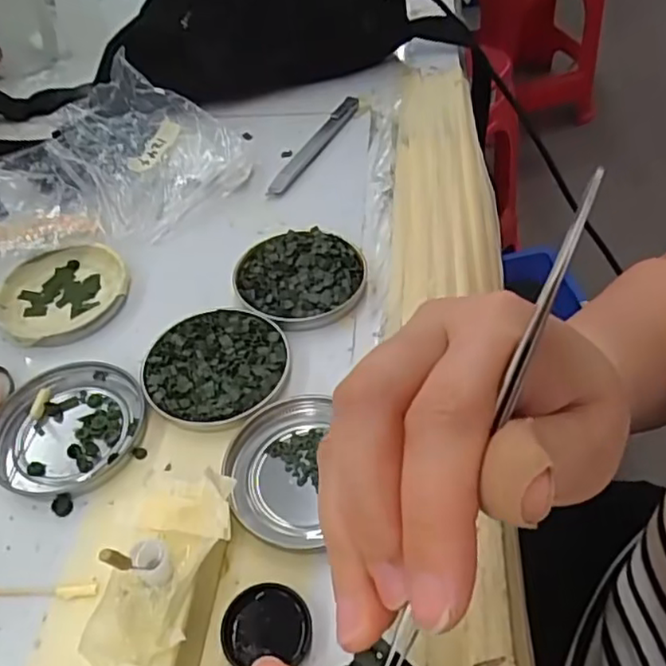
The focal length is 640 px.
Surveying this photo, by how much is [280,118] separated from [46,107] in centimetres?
20.4

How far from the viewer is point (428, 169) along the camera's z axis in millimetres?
457

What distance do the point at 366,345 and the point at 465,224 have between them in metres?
0.119

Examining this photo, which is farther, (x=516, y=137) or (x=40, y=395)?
(x=516, y=137)

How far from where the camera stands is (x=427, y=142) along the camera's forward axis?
0.484 metres

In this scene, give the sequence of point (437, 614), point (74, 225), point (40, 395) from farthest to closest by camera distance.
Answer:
point (74, 225)
point (40, 395)
point (437, 614)

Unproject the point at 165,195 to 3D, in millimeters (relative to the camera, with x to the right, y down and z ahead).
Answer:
(-116, -95, 442)

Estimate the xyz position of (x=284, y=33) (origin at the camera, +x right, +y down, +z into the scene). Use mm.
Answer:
(-40, -243, 523)

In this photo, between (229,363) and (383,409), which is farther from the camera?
(229,363)

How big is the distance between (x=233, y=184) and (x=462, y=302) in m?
0.308

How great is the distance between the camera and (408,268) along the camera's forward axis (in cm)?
38.6

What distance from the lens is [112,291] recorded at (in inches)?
15.76

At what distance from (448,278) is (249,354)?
12.6 centimetres

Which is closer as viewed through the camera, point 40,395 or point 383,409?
point 383,409

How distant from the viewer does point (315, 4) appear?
0.509 m

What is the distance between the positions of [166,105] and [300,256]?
17.2 cm

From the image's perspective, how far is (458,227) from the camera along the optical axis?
16.36 inches

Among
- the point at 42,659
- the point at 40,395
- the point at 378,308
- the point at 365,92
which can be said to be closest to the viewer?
the point at 42,659

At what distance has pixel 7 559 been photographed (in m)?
0.288

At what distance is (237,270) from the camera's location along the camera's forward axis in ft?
1.282

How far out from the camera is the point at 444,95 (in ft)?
1.737

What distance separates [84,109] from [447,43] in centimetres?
31.8

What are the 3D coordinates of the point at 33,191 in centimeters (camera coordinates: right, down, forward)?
(-21.0, -9.9, 44.6)
